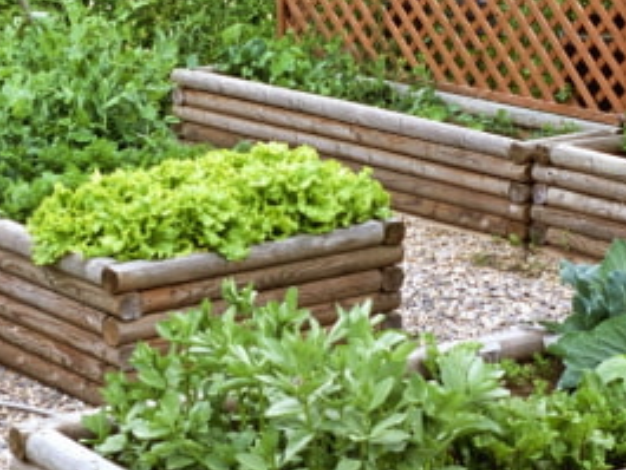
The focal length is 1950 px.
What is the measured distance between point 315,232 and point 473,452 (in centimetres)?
204

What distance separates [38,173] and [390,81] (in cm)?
284

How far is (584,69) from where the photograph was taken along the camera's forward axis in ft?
28.7

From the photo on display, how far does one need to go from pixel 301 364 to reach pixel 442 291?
3.13 m

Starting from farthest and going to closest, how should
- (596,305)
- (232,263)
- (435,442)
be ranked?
(232,263)
(596,305)
(435,442)

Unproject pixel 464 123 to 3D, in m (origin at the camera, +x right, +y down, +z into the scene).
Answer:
(0.66, -0.49, 8.53)

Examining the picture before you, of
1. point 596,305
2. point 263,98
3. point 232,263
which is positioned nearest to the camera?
point 596,305

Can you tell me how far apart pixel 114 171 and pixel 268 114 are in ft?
7.66

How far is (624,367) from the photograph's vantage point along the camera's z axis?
4.61 m

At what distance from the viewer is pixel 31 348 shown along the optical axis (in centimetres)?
630

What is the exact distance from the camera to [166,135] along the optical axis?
703 cm

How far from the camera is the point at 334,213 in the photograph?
20.4 feet

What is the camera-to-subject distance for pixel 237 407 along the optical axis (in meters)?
4.36

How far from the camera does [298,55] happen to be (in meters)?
9.15

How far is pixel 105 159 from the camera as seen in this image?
6.64 m

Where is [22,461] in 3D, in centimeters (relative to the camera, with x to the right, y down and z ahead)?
(-67, 52, 448)

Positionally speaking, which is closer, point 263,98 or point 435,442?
point 435,442

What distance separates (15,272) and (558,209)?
7.84 feet

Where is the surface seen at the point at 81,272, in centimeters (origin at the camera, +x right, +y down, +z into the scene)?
(-71, 12, 593)

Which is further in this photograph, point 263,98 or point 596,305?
point 263,98

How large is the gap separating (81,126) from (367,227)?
1.18 metres

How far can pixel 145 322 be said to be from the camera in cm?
592
